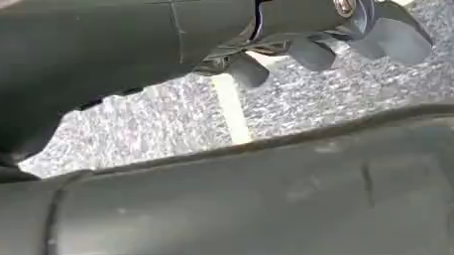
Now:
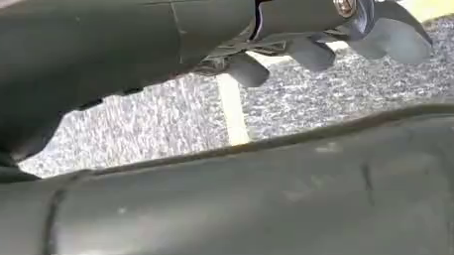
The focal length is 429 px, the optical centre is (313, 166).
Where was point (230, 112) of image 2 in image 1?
[230, 111]
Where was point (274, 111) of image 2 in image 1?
[273, 111]
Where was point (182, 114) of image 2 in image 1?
[186, 125]
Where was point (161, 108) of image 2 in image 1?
[165, 122]
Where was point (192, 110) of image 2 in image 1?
[195, 120]
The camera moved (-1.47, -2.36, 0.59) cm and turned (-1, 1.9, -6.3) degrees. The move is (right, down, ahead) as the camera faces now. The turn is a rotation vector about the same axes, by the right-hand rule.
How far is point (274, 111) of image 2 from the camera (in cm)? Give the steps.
Same point in image 1: (273, 111)
Lens distortion: small
Without the rotation = (273, 111) rotated by (1, -1.9, 6.3) degrees = (265, 98)
Shift in y = 98 - 111 = -13 px
Pixels from centre = 98 - 166 = -68 px
Depth = (focal length * move down - pixels from centre * move ahead) / shift = (429 * (-2.36) - (-68) * 0.59) / (-13) = (-1012.44 - (-40.12)) / (-13) = -972.32 / (-13) = 74.8 cm
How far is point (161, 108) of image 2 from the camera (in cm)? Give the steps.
Same point in image 1: (165, 122)
Lens distortion: small
Without the rotation = (165, 122) rotated by (1, -1.9, 6.3) degrees = (155, 97)
Shift in y = 97 - 108 = -11 px
Pixels from centre = 97 - 166 = -69 px
Depth = (focal length * move down - pixels from centre * move ahead) / shift = (429 * (-2.36) - (-69) * 0.59) / (-11) = (-1012.44 - (-40.71)) / (-11) = -971.73 / (-11) = 88.3 cm
